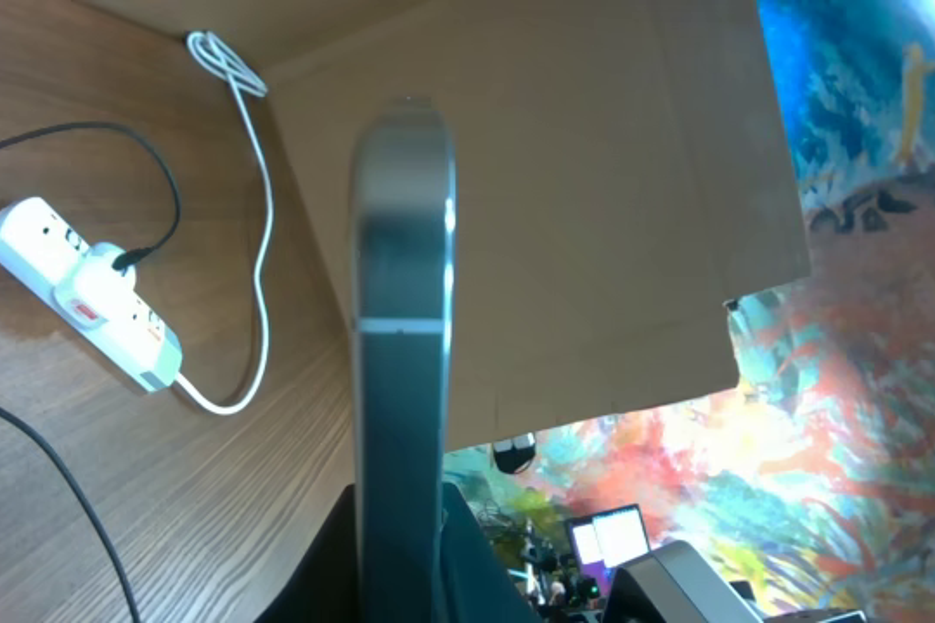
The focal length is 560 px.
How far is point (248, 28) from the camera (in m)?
0.82
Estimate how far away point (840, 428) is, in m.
2.25
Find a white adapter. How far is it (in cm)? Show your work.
Pixel: (63, 267)
Opposite edges: (5, 210), (180, 360)
Apparent size = sqrt((180 - 5)**2 + (360 - 210)**2) = 230 px
Actual size ~ 20.2 cm
Depth = focal length * actual size / apparent size = 560 * 20.2 / 230 = 49.2 cm
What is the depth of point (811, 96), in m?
2.01
